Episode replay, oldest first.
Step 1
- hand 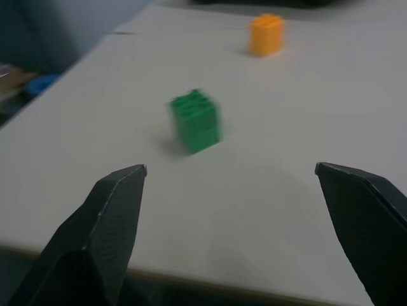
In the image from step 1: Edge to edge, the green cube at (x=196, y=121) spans 0.04 metres.
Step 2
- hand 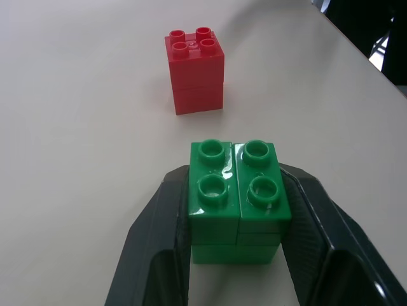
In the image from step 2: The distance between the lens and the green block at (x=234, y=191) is 0.08 metres.
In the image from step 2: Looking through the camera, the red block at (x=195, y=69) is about 0.15 metres away.
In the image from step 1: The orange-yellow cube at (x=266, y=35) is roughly 0.04 metres across.
